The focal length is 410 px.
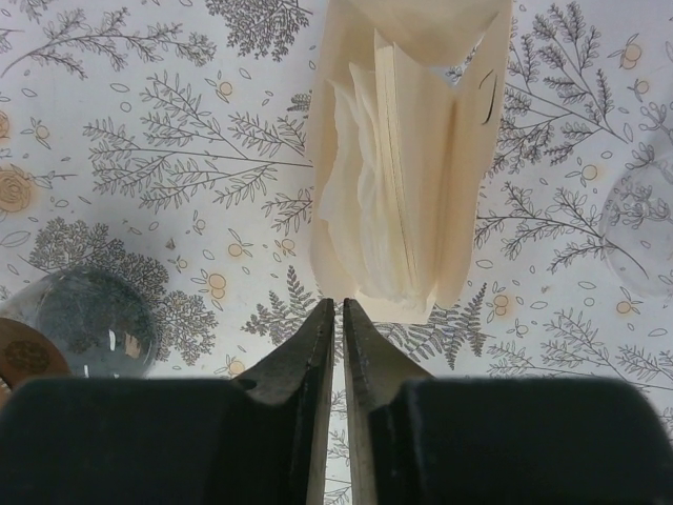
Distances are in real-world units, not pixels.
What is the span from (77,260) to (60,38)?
133mm

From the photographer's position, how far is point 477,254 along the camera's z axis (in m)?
0.26

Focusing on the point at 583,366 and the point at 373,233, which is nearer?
the point at 373,233

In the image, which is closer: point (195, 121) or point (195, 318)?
point (195, 121)

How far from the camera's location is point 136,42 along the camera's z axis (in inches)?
9.43

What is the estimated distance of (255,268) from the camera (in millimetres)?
262

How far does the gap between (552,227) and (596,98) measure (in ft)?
0.26

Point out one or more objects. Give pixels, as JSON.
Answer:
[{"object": "coffee filters", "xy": [363, 221]}, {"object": "filter holder", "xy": [469, 158]}]

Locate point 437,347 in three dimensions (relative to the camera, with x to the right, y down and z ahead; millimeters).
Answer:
(64, 59, 269)

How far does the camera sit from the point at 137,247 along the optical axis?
262 millimetres

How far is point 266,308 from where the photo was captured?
267mm

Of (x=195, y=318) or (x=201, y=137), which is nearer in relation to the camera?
(x=201, y=137)

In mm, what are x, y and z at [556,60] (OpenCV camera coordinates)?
(125, -114, 236)

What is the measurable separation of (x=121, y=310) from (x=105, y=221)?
0.06m

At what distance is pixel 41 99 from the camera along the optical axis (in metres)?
0.25

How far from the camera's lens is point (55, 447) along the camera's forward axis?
0.03 meters

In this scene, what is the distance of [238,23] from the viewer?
0.24 metres

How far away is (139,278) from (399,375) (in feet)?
0.76
